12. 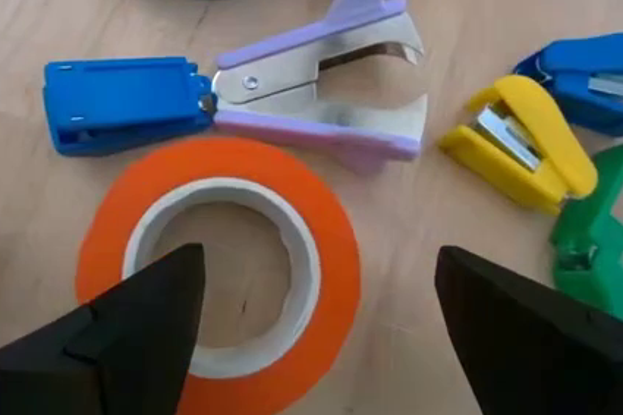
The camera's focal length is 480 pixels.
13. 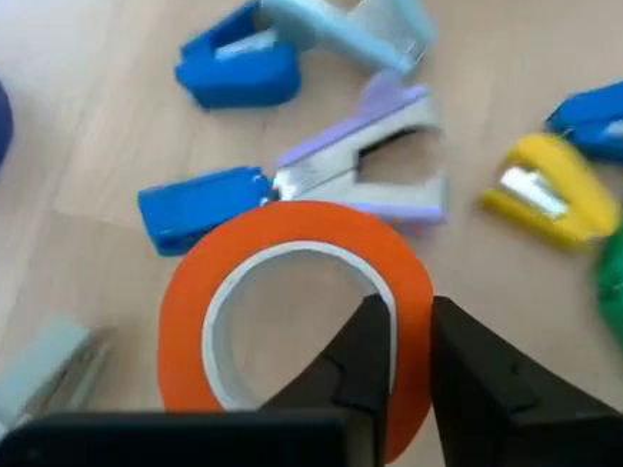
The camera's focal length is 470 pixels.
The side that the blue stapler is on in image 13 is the right.
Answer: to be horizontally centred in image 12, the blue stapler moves right.
